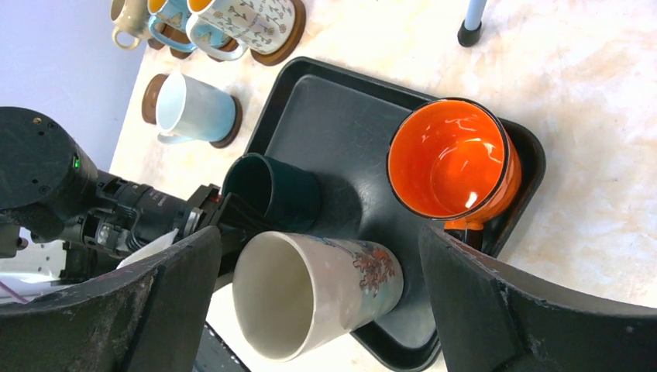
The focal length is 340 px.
Teleop check — nudging the hand 6 centimeters forward, would it still be short of the dark green mug located at (274, 186)? (Y/N) -> Y.
How much left-right adjustment before the fingers are lined up with the black tray located at (334, 114)? Use a full sentence. -> In the left-right direction, the black tray located at (334, 114) is displaced from the claw by 1.1 centimeters to the right.
How much further along its pointing direction must the tool tip go to reach the level of the black tray located at (334, 114)? Use a full sentence. -> Only counting the approach direction, the black tray located at (334, 114) is forward of the fingertip plane by 25.8 centimeters.
Looking down from my wrist, is the dark green mug located at (274, 186) off to my left? (Y/N) -> Y.
Okay so which is closer to the fingers, the orange cup located at (452, 154) or the white cup located at (318, 284)? Use a full sentence. -> Of the orange cup located at (452, 154) and the white cup located at (318, 284), the one closer to the gripper's fingertips is the white cup.
